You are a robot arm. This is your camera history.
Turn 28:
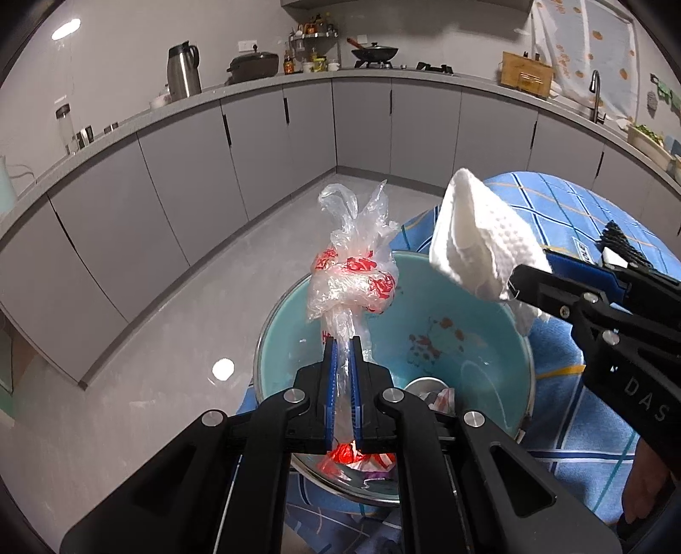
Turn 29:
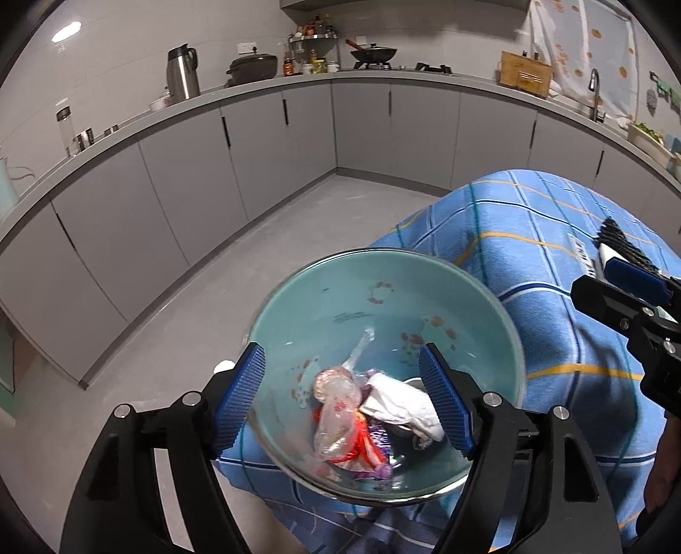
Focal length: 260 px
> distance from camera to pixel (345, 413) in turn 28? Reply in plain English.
Estimated at 11.6 cm.
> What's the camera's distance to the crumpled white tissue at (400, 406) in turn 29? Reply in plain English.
Roughly 25.5 cm from the viewpoint.
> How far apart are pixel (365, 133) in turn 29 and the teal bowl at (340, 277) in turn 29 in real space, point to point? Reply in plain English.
Looks like 154.9 cm.
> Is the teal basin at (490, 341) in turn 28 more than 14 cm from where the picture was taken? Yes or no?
Yes
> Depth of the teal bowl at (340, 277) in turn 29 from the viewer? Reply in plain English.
27.1 cm, roughly.
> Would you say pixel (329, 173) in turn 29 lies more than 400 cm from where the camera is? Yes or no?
No
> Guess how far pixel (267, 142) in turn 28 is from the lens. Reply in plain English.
Roughly 116.5 cm.
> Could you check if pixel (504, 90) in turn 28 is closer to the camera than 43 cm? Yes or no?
No
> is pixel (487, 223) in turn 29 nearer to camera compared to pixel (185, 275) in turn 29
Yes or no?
Yes
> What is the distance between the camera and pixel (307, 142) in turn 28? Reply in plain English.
It's 142.3 cm away.
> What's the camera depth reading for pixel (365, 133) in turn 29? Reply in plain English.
Around 149.6 cm.
